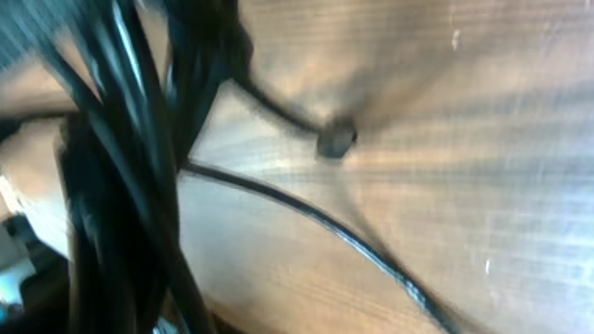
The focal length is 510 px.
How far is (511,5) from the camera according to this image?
0.146m

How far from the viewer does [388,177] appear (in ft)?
0.670

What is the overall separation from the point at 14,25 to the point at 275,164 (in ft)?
0.567

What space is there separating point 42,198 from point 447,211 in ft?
1.961

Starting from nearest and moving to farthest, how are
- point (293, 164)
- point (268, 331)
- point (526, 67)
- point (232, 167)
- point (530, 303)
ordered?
point (526, 67), point (530, 303), point (293, 164), point (232, 167), point (268, 331)

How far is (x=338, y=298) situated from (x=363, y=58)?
0.133m

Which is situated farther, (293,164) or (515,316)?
(293,164)

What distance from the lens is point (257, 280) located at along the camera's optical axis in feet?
1.048

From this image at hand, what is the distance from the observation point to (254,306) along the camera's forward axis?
339mm

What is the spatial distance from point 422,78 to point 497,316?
0.314 feet

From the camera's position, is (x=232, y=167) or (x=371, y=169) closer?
(x=371, y=169)

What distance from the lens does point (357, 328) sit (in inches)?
10.44

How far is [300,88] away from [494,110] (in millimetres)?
82

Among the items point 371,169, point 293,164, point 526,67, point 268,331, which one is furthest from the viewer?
point 268,331

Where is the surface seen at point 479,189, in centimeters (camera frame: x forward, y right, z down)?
(17.8, 6.2, 0.8)

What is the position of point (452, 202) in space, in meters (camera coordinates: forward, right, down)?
(0.188, 0.056, 0.013)

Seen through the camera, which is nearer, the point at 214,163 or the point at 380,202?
the point at 380,202

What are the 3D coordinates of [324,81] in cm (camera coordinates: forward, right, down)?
(20.5, 1.1, -3.4)

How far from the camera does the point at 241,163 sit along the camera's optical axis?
0.273m

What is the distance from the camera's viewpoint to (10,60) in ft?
0.294

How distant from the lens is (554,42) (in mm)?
142

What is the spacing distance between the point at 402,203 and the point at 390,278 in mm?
43

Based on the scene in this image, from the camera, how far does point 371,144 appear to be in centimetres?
20.3
